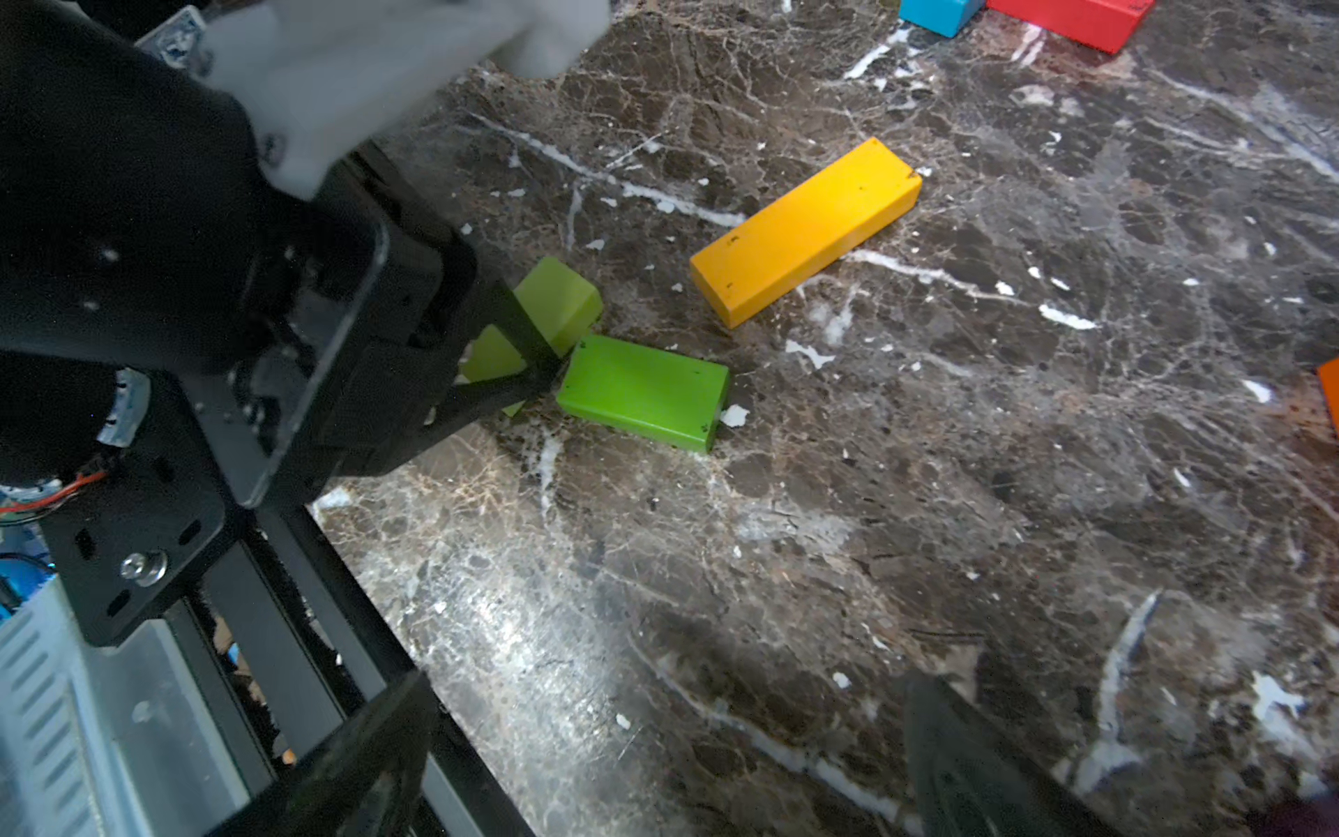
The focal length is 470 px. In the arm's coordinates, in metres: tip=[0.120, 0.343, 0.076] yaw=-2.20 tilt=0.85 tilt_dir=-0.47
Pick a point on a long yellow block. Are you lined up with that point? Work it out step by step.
Long yellow block: pixel (858, 196)
Going straight down, the gripper lands at: (700, 671)
Error right in the picture ≈ 0.068 m
Error up in the picture ≈ 0.160 m
Picture right, in the arm's axes = (cos(yaw), sin(yaw)) = (cos(-2.20), sin(-2.20)) = (-0.589, -0.808)
Picture up, in the arm's axes = (-sin(yaw), cos(yaw)) = (0.808, -0.589)
Move = error right × picture right + error up × picture up = 0.068 × (-0.589, -0.808) + 0.160 × (0.808, -0.589) = (0.089, -0.149) m
New position = tip + move = (0.120, 0.343) + (0.089, -0.149) = (0.209, 0.194) m
Length of the move = √(0.089² + (-0.149)²) = 0.174 m
Lined up (within 0.02 m)? 0.174 ≥ 0.02, so no
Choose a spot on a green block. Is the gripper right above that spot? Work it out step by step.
Green block: pixel (644, 390)
Going straight down, the gripper lands at: (700, 671)
Error right in the picture ≈ -0.018 m
Error up in the picture ≈ 0.089 m
Picture right, in the arm's axes = (cos(yaw), sin(yaw)) = (cos(-2.20), sin(-2.20)) = (-0.589, -0.808)
Picture up, in the arm's axes = (-sin(yaw), cos(yaw)) = (0.808, -0.589)
Move = error right × picture right + error up × picture up = -0.018 × (-0.589, -0.808) + 0.089 × (0.808, -0.589) = (0.083, -0.038) m
New position = tip + move = (0.120, 0.343) + (0.083, -0.038) = (0.203, 0.305) m
Length of the move = √(0.083² + (-0.038)²) = 0.091 m
Lined up (within 0.02 m)? 0.091 ≥ 0.02, so no
